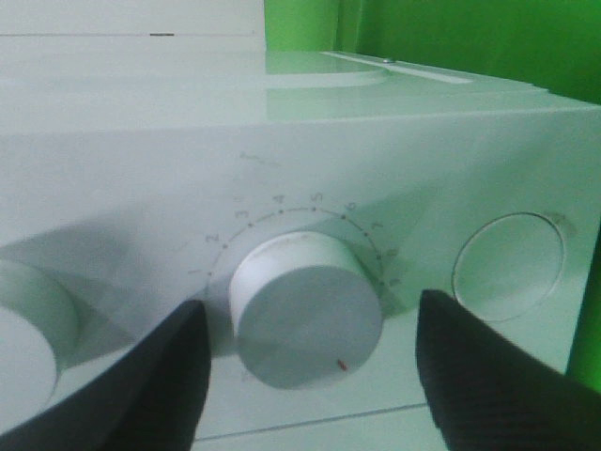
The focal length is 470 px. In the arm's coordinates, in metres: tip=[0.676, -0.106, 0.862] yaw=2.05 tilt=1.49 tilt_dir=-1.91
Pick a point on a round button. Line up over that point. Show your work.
Round button: pixel (510, 266)
Where the gripper would land: (301, 330)
Error right in the picture ≈ 0.003 m
Error up in the picture ≈ 0.020 m
Picture right, in the arm's axes = (cos(yaw), sin(yaw)) = (cos(2.05), sin(2.05)) = (-0.461, 0.887)
Picture up, in the arm's axes = (-sin(yaw), cos(yaw)) = (-0.887, -0.461)
Move = error right · picture right + error up · picture up = 0.003 · (-0.461, 0.887) + 0.020 · (-0.887, -0.461) = (-0.019, -0.007) m
Goal = tip + move = (0.676, -0.106) + (-0.019, -0.007) = (0.657, -0.113) m
Length of the move = √((-0.019)² + (-0.007)²) = 0.02025 m
Lined up before the move (within 0.02 m)? 0.02025 ≥ 0.02, so no
